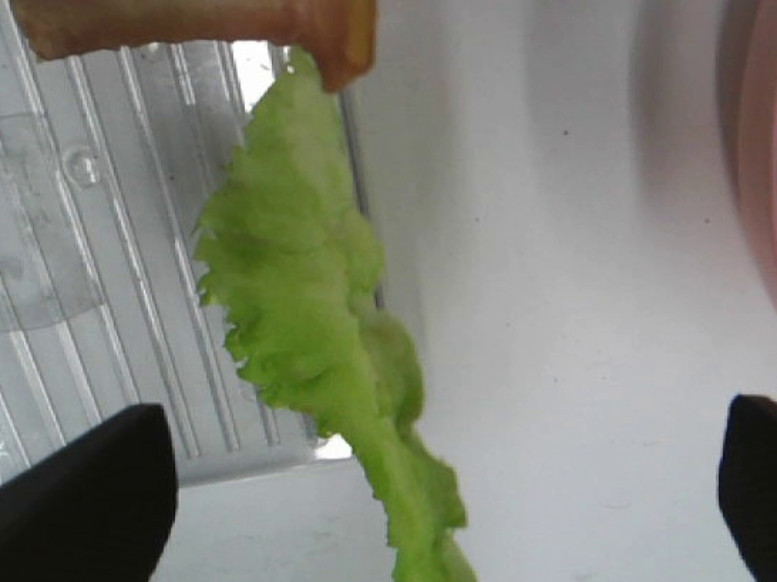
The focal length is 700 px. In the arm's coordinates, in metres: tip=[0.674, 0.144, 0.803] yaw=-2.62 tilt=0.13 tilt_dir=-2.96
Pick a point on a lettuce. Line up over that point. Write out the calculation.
Lettuce: at (309, 325)
Going straight down, the gripper lands at: (411, 278)
Error right in the picture ≈ -0.026 m
Error up in the picture ≈ -0.007 m
Picture right, in the arm's axes = (cos(yaw), sin(yaw)) = (cos(-2.62), sin(-2.62)) = (-0.867, -0.498)
Picture up, in the arm's axes = (-sin(yaw), cos(yaw)) = (0.498, -0.867)
Move = error right × picture right + error up × picture up = -0.026 × (-0.867, -0.498) + (-0.007) × (0.498, -0.867) = (0.019, 0.019) m
Target = tip + move = (0.674, 0.144) + (0.019, 0.019) = (0.693, 0.163) m
Length of the move = √(0.019² + 0.019²) = 0.027 m
Lined up already (within 0.02 m)? 0.027 ≥ 0.02, so no
